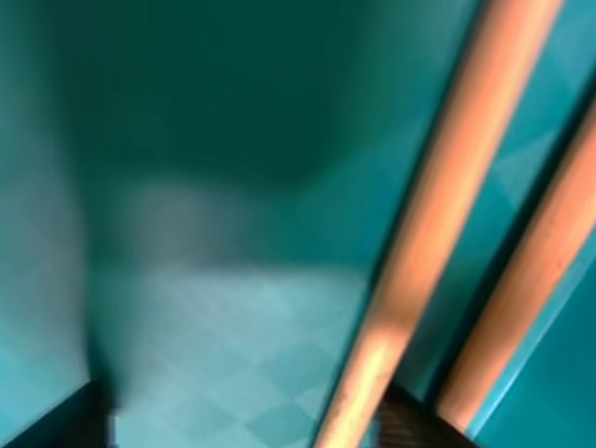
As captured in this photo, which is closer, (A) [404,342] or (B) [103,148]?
(B) [103,148]

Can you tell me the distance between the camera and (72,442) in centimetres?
7.1

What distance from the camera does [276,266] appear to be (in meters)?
0.08

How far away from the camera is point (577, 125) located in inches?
2.89

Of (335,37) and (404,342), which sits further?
(404,342)

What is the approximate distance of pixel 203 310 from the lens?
3.36 inches

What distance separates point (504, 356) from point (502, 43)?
0.180 feet

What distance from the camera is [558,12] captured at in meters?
0.07

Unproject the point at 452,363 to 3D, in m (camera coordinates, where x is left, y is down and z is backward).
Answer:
(-0.029, 0.027, -0.098)

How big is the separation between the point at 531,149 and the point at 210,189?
1.84 inches

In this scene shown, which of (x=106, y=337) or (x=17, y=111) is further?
(x=106, y=337)

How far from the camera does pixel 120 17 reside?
0.06 meters

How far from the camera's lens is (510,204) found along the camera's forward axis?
0.260 feet

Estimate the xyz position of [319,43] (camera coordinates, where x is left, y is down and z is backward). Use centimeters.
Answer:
(-0.3, -2.3, -6.4)

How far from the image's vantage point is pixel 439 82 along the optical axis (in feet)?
0.22

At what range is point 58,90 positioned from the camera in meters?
0.06

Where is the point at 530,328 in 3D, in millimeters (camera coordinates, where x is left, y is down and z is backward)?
(-40, 18, -90)

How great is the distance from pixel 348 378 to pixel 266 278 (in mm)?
28

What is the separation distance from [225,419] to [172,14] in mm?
79

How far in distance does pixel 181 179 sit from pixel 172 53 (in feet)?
0.06
